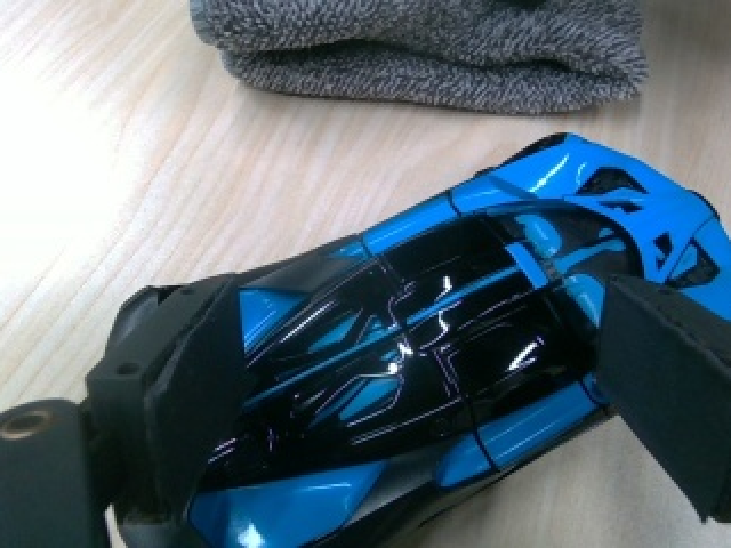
Guess how far the toy car at (x=426, y=343) is from the lens. Answer in millimetres. Answer in JSON.
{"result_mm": 91}
Which one is closer to the lens, the spot at (x=325, y=489) or the spot at (x=681, y=526), in this image? Answer in JSON.
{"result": "spot at (x=325, y=489)"}
From the viewpoint of this shot, is the spot at (x=581, y=334) under 70 millimetres away? Answer in JSON.
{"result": false}
